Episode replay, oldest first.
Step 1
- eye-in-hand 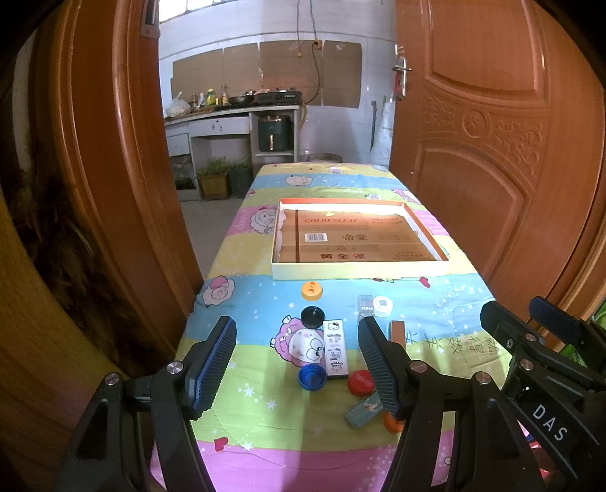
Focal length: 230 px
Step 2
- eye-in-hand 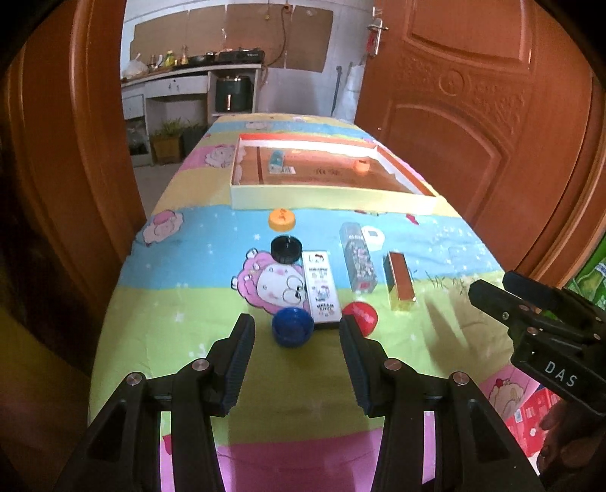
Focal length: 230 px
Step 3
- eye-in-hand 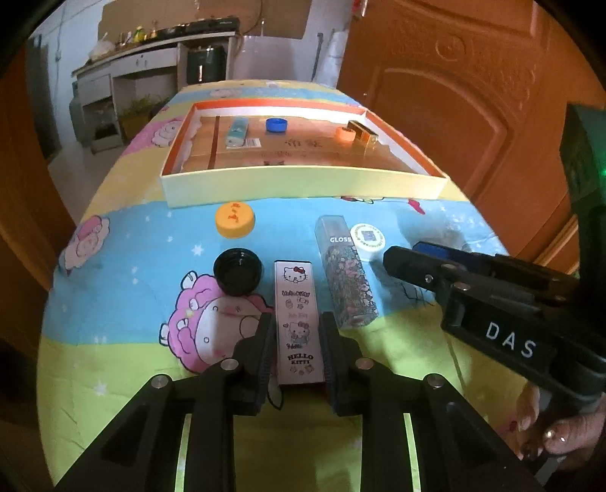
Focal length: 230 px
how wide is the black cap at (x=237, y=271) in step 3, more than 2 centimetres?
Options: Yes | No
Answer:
Yes
